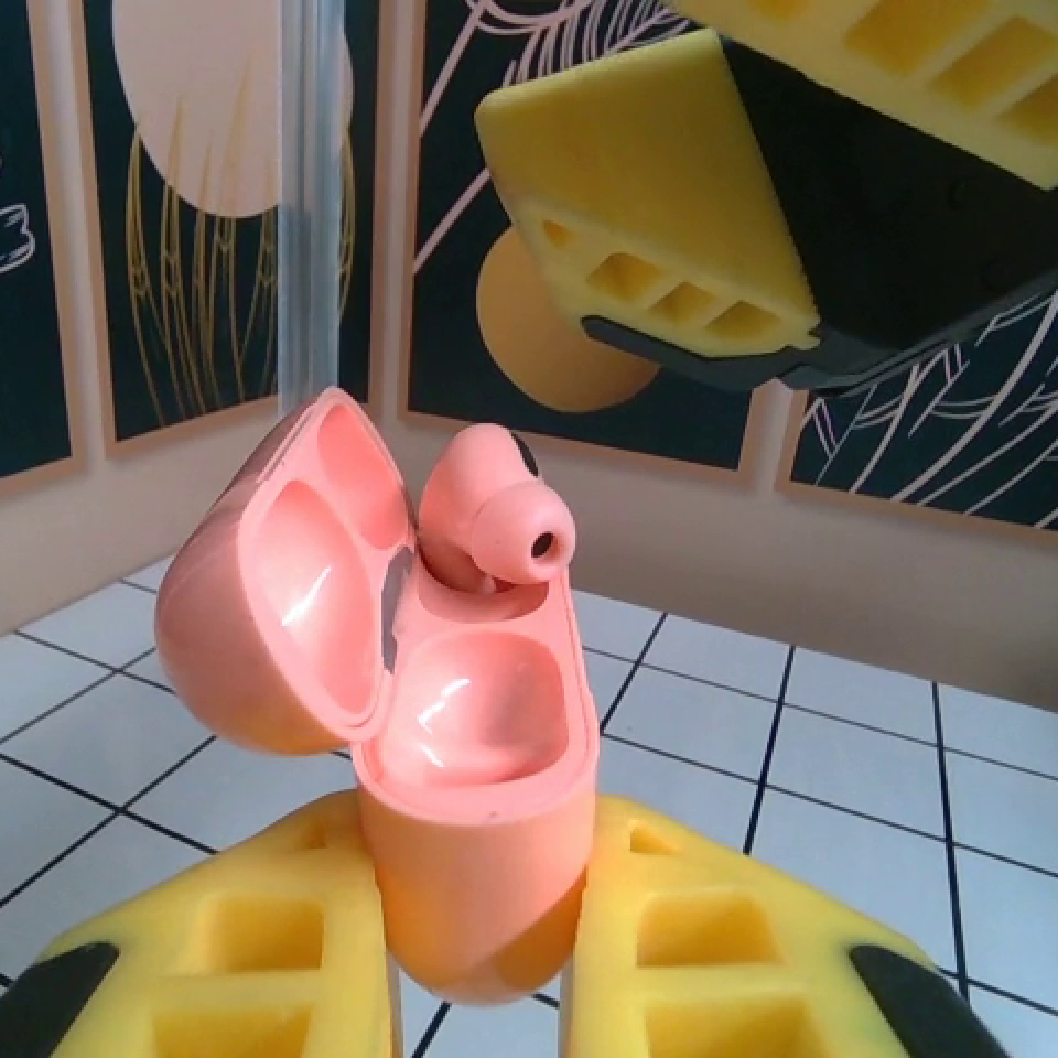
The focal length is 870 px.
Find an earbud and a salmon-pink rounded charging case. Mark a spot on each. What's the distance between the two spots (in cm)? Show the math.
Earbud: pixel (494, 527), depth ≈ 9.8 cm
Salmon-pink rounded charging case: pixel (461, 666), depth ≈ 8.7 cm
Offset in the image plane ≈ 1.4 cm
Depth offset = 9.8 - 8.7 = 1.1 cm
Distance = √(offset in the image plane² + depth offset²) = √(1.4² + 1.1²) = 1.8 cm
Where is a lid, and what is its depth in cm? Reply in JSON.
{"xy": [274, 618], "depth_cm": 6.5}
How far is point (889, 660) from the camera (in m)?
0.708
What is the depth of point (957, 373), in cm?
63.1
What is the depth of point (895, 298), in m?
0.151
